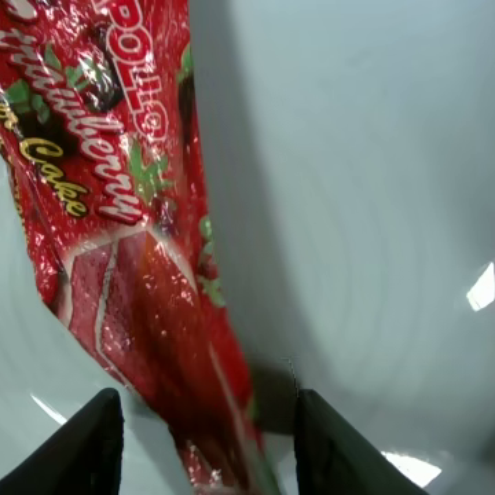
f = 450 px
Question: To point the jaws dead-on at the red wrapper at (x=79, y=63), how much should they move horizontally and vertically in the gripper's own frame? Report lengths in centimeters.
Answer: left by 2.1 centimeters and up by 6.8 centimeters

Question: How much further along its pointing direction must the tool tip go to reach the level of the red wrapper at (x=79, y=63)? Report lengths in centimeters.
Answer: around 0.7 centimeters

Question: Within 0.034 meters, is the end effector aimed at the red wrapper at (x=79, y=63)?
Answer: no

